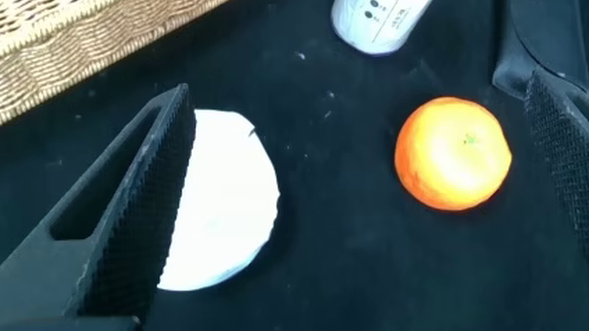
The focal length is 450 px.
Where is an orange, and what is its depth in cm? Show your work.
Pixel: (453, 153)
Edges: (412, 114), (491, 194)
Apparent size = √((491 − 412)² + (194 − 114)²) = 112 px
Real size ≈ 7.1 cm
Depth = focal length × real size ÷ apparent size = 450 × 7.1 ÷ 112 = 28.5 cm
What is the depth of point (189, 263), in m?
0.24
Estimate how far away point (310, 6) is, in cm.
35.8
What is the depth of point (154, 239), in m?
0.09
